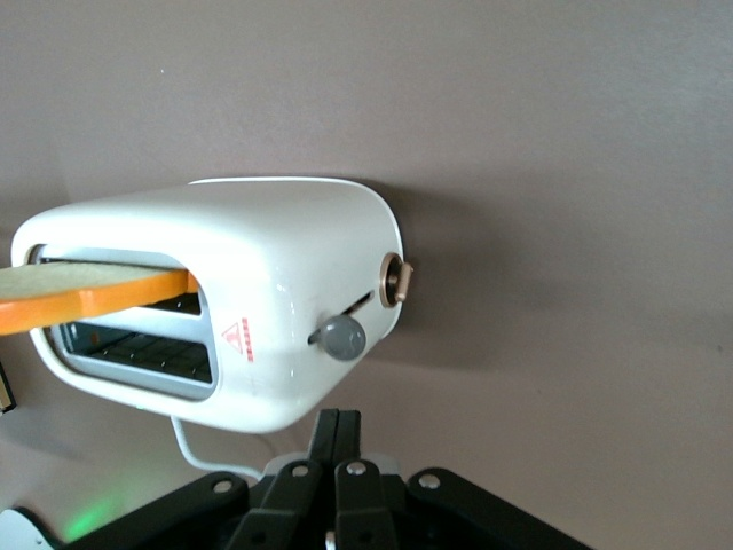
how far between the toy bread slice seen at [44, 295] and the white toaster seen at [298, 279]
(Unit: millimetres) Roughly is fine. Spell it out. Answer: one hundred ten millimetres
